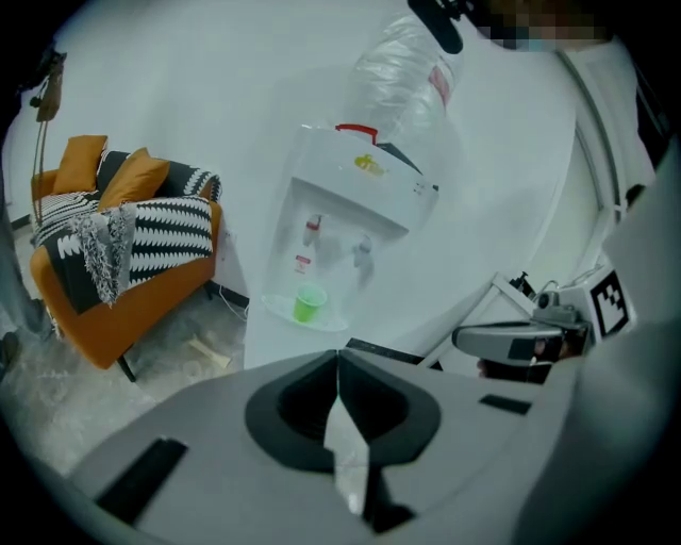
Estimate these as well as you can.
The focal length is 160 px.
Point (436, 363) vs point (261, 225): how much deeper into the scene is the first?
33.0 centimetres.
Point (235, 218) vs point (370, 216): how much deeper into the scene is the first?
31.5 centimetres.
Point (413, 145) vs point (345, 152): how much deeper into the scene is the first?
7.0 centimetres.
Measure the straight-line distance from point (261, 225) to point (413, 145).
61.3 centimetres.
